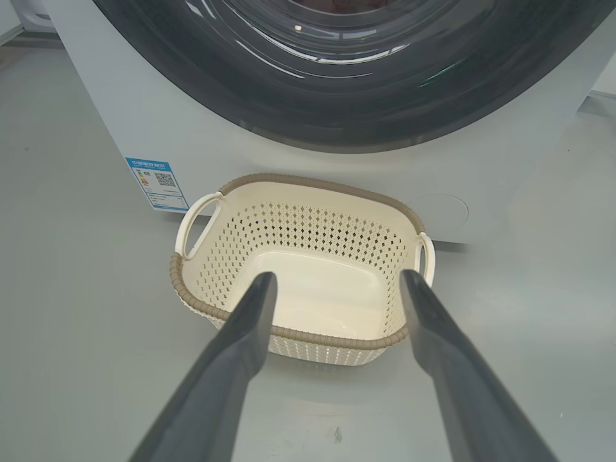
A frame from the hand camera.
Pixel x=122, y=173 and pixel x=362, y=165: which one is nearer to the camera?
Pixel x=362, y=165
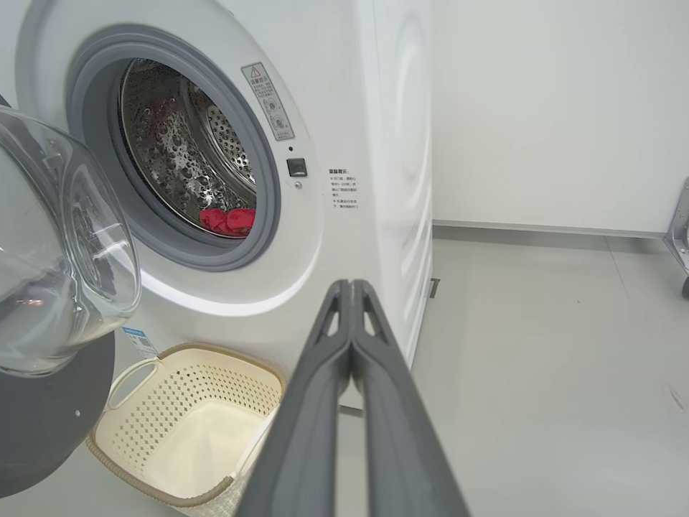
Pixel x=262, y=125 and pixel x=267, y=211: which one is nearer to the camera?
Pixel x=262, y=125
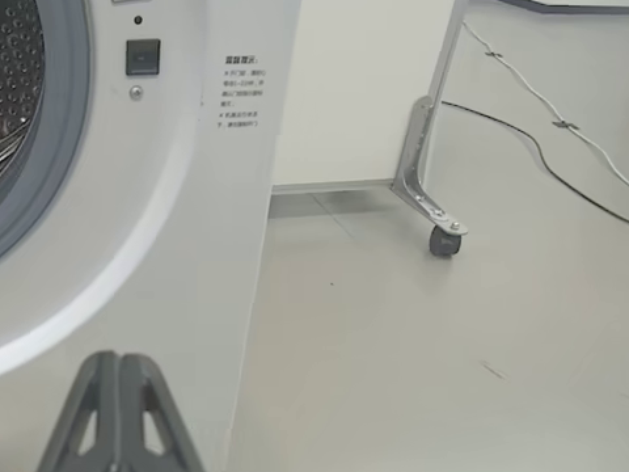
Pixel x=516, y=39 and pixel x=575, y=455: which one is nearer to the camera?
Pixel x=575, y=455
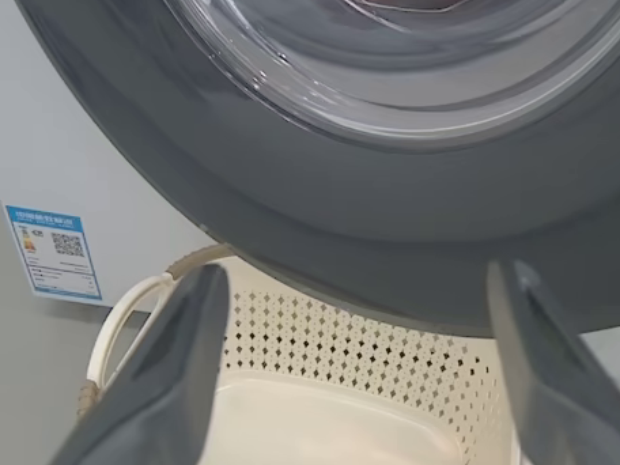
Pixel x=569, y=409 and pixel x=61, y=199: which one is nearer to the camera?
Pixel x=569, y=409
